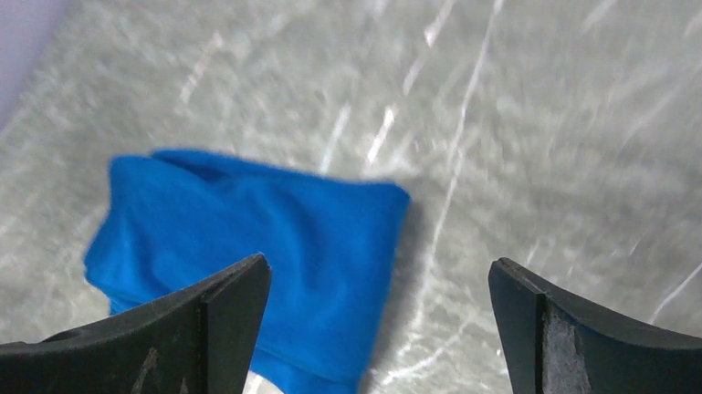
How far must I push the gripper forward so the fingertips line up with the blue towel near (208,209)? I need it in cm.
About 13.5 cm.
